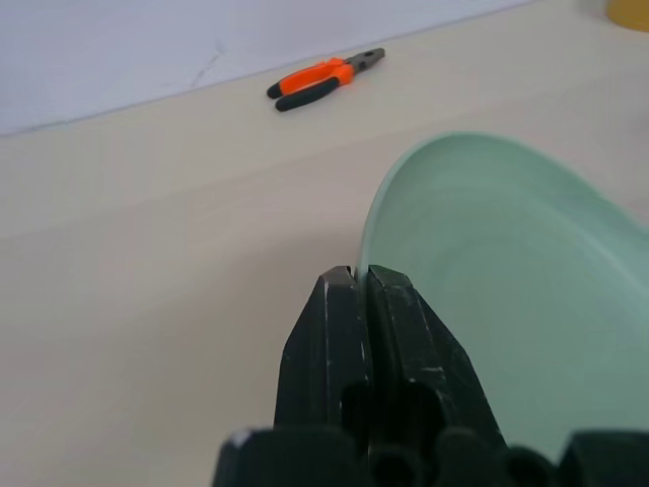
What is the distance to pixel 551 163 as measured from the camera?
0.627 feet

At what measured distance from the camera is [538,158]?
19.0cm

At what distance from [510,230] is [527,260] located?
0.014m

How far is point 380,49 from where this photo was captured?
451mm

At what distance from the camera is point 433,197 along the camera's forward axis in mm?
156

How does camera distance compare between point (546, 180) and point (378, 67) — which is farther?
point (378, 67)

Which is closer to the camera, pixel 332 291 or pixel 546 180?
pixel 332 291

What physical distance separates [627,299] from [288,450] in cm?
19.4

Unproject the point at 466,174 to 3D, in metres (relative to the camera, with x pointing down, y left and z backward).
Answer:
(-0.030, -0.060, -0.170)

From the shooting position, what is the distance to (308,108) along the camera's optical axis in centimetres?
41.4

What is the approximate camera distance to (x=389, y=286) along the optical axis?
81 millimetres

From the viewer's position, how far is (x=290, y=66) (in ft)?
1.515

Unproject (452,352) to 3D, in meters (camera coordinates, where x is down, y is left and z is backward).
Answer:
(0.018, -0.022, -0.068)

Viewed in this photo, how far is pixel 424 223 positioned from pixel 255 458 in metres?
0.115

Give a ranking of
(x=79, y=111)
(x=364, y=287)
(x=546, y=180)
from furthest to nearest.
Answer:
1. (x=79, y=111)
2. (x=546, y=180)
3. (x=364, y=287)

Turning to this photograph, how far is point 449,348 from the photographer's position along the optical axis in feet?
0.225

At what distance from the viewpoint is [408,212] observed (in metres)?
0.145

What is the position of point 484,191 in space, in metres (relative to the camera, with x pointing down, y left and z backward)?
(-0.024, -0.069, -0.174)

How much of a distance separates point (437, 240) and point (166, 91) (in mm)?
415

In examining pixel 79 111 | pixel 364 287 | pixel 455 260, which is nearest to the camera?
pixel 364 287

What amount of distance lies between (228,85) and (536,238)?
39.3 centimetres

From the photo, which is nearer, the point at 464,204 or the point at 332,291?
the point at 332,291

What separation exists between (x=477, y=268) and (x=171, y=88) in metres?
0.422
